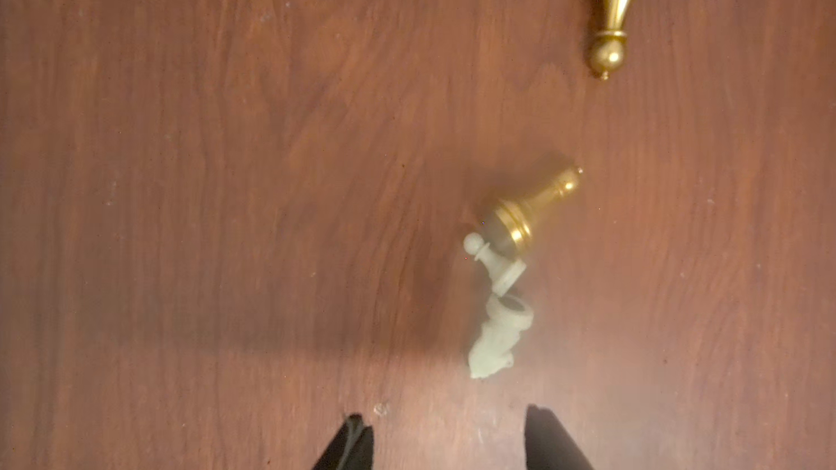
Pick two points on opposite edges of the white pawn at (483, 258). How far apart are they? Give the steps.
Physical size ≈ 2.4 cm
Edge pixels: (463, 243), (514, 282)
Apparent size = √((514 - 463)² + (282 - 243)²) = 64 px
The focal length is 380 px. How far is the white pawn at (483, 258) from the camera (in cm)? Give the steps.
Distance from the camera = focal length · physical size / apparent size = 380 · 2.4 / 64 = 14.2 cm
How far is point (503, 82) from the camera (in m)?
0.154
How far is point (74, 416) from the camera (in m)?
0.149
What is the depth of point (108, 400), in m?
0.149
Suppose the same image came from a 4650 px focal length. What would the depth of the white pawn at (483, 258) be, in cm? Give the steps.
Distance from the camera = focal length · physical size / apparent size = 4650 · 2.4 / 64 = 174.4 cm
